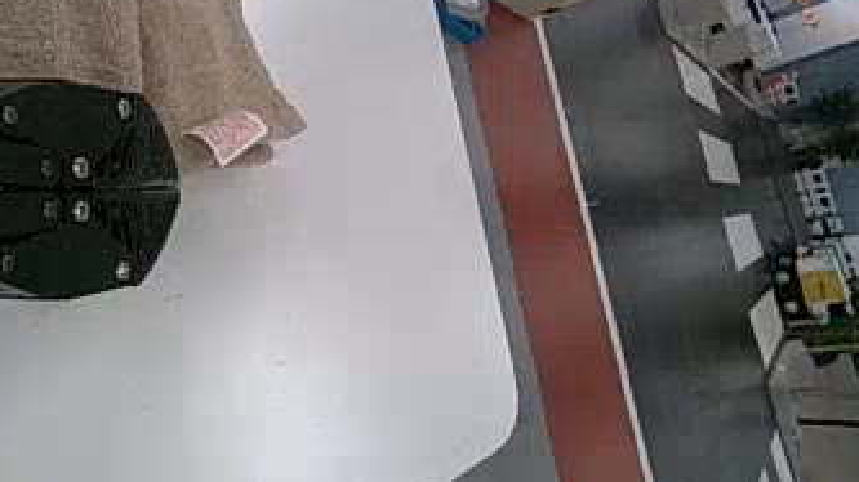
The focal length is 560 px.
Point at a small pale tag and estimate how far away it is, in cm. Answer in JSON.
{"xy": [236, 130], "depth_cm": 25.8}
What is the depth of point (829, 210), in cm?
1173.1
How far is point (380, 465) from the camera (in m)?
0.305
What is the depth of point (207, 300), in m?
0.253
